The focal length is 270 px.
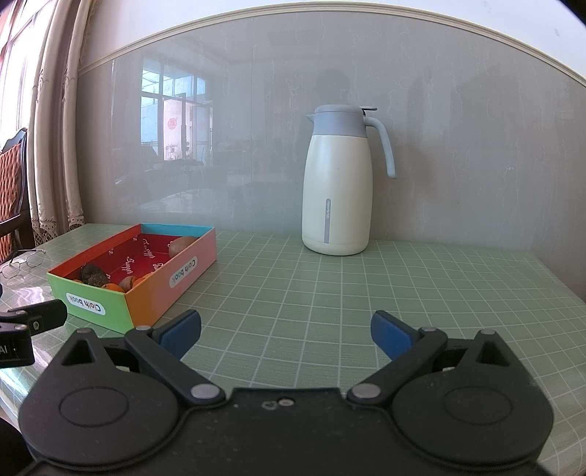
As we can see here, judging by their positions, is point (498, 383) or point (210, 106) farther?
point (210, 106)

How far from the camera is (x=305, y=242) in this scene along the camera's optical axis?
51.8 centimetres

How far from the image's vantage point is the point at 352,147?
0.43 metres

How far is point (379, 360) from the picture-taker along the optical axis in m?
0.24

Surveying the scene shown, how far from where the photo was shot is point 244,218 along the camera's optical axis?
0.64 m

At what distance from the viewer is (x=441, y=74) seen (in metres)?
0.44

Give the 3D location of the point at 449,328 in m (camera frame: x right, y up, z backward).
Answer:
(0.193, -0.094, -0.276)

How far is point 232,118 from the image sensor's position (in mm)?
567

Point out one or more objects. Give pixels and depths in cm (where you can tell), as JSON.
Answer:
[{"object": "dark wrinkled fruit", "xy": [93, 279], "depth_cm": 32.4}, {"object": "brown kiwi", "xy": [182, 244]}, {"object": "grey lid", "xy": [338, 109], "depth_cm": 41.4}]

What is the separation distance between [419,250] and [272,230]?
330 mm

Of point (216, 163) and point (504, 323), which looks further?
point (216, 163)

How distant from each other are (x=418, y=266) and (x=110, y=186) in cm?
84.2

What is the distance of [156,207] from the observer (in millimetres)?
681

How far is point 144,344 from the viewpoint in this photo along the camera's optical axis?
2.93 inches

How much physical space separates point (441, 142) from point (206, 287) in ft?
1.78

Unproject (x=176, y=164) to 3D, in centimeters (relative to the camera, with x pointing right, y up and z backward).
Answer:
(-28.1, 21.6, -63.0)

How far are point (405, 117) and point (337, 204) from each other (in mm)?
266

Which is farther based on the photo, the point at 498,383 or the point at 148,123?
the point at 148,123
